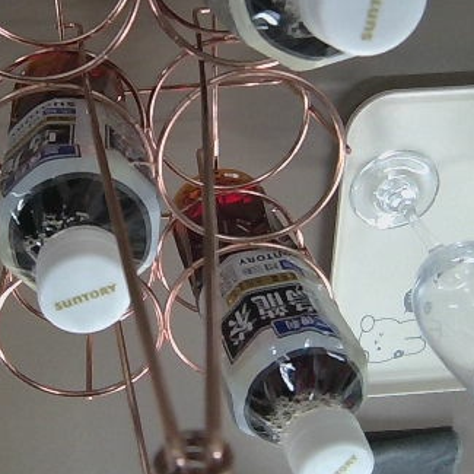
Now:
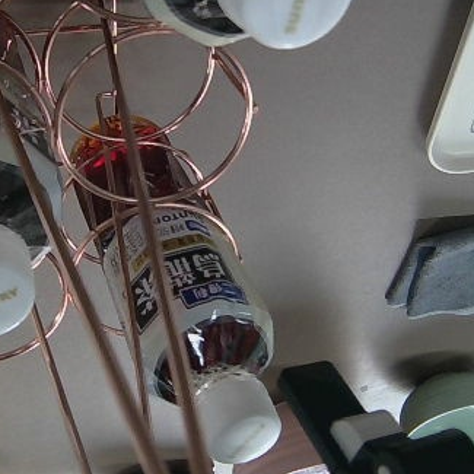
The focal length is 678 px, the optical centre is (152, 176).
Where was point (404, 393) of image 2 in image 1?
out of view
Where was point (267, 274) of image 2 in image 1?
out of view
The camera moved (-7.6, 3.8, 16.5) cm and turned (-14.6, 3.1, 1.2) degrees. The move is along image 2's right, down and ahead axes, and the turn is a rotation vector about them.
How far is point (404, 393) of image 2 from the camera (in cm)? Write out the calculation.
In image 1: out of view, so can't triangulate
Depth: about 76.6 cm
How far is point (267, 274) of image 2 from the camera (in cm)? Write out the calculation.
In image 1: out of view, so can't triangulate
Depth: about 58.5 cm
